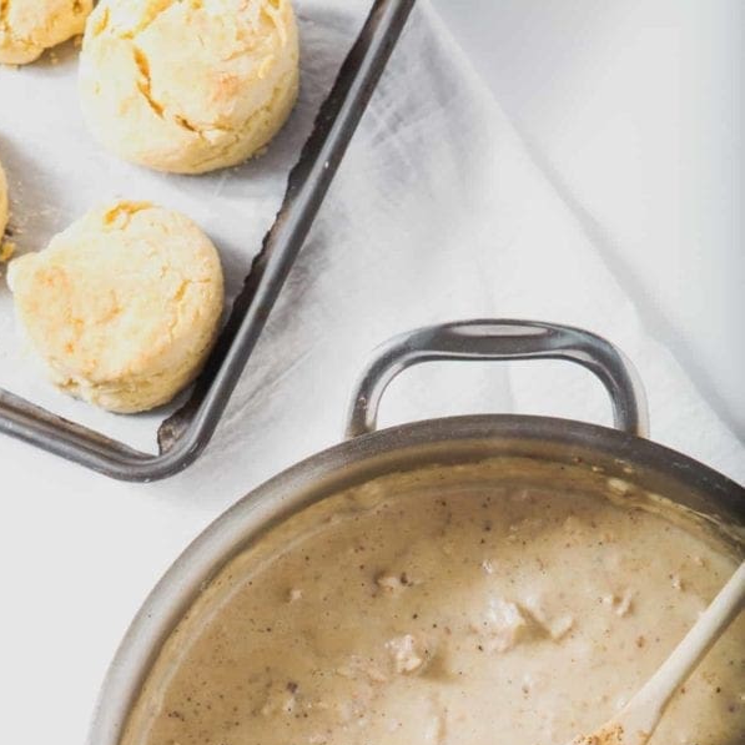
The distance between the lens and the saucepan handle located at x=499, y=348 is 730mm.
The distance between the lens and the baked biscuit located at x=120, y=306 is 777mm.
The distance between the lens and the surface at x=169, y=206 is 809mm.
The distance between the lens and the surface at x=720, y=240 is 807mm.
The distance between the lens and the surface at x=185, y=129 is 785mm.
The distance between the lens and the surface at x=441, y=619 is 753mm.
